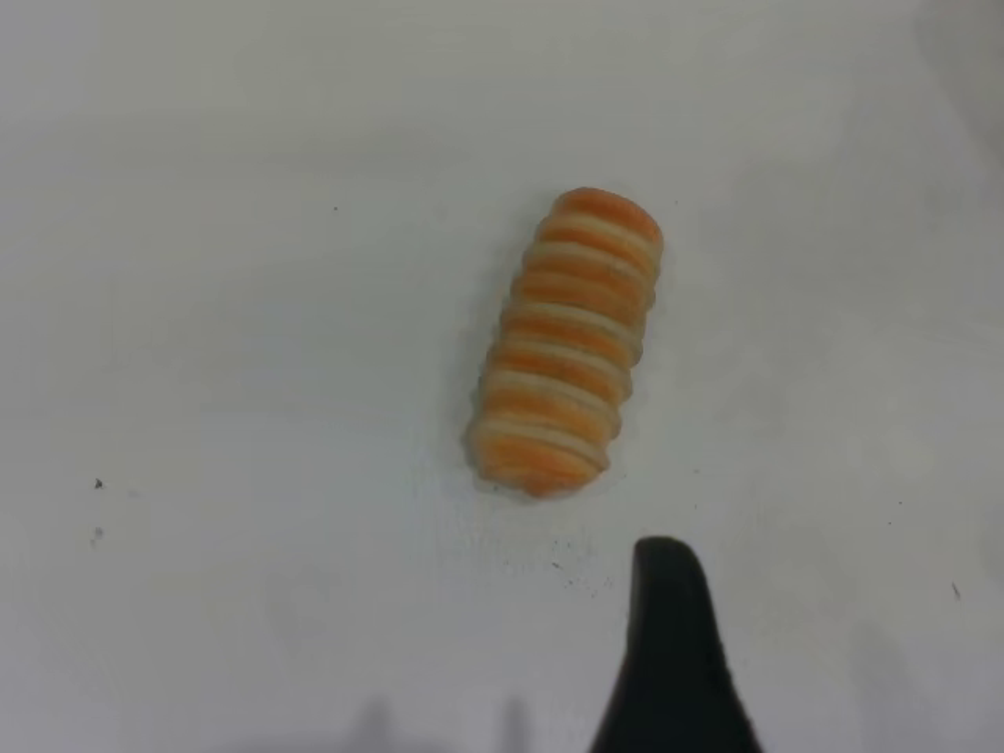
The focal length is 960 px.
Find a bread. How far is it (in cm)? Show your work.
Position in the image: (568, 338)
Edges: (497, 322), (636, 363)
Size in the image = √((636 − 497)² + (363 − 322)²) = 145 px
Actual size ≈ 6.3 cm
Distance from the camera = focal length × actual size ÷ size in the image = 960 × 6.3 ÷ 145 = 41.7 cm
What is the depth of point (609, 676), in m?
0.09
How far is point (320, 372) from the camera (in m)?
0.43
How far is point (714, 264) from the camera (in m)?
0.48
